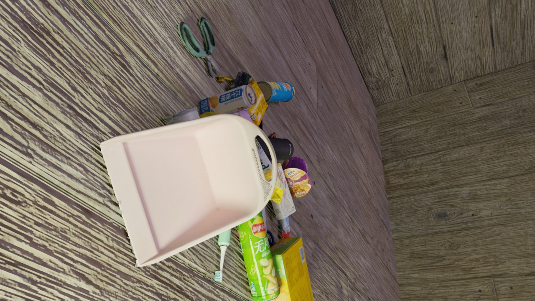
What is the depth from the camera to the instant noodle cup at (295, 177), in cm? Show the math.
Opposite edges: (291, 157), (304, 195)
True size across the view ≈ 13.1 cm
Size in pixels = sqrt((304 - 291)^2 + (195 - 157)^2) = 40 px
Focal length ≈ 380 px
Depth = focal length * true size / size in pixels = 380 * 13.1 / 40 = 124.5 cm
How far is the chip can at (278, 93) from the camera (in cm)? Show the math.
Opposite edges: (260, 89), (294, 89)
True size across the view ≈ 11.4 cm
Size in pixels = 294 - 260 = 34 px
Depth = focal length * true size / size in pixels = 380 * 11.4 / 34 = 127.4 cm
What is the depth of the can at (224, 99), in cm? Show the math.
Opposite edges: (199, 112), (255, 93)
True size across the view ≈ 14.1 cm
Size in pixels = sqrt((255 - 199)^2 + (112 - 93)^2) = 59 px
Depth = focal length * true size / size in pixels = 380 * 14.1 / 59 = 90.8 cm
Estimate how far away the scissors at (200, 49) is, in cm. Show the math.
Opposite edges: (199, 18), (218, 74)
True size across the view ≈ 15.4 cm
Size in pixels = sqrt((218 - 199)^2 + (74 - 18)^2) = 59 px
Depth = focal length * true size / size in pixels = 380 * 15.4 / 59 = 99.2 cm
